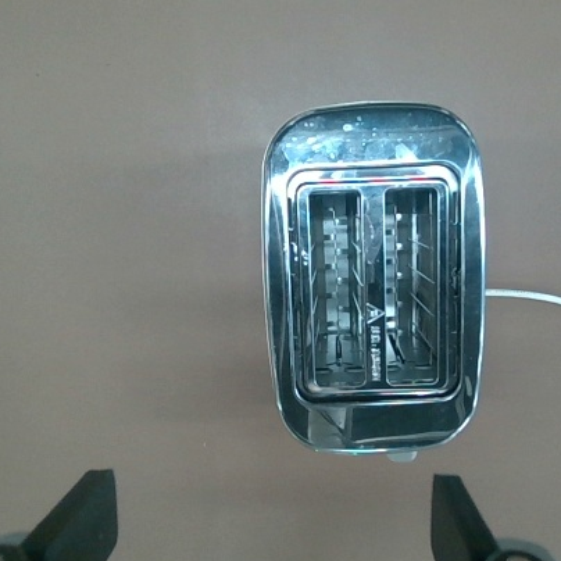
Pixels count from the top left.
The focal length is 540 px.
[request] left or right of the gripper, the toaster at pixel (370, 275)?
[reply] right
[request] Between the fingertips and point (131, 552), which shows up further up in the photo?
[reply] the fingertips
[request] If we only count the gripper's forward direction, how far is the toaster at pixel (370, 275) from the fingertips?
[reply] around 220 mm
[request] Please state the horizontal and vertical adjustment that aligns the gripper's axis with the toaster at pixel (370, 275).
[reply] right by 52 mm; up by 45 mm
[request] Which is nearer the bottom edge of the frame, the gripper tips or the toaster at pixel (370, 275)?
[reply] the gripper tips
